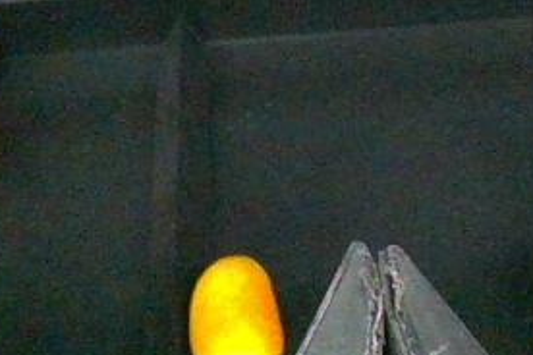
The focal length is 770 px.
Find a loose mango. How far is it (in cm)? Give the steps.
Location: (236, 328)
Endpoints: (190, 341), (281, 323)
Size in the image = sqrt((281 - 190)^2 + (341 - 323)^2) = 93 px
Actual size ≈ 6.3 cm
Distance from the camera = focal length * actual size / size in the image = 770 * 6.3 / 93 = 52.2 cm
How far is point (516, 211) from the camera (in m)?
0.66
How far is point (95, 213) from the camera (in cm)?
66.1
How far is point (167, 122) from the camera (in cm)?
72.7
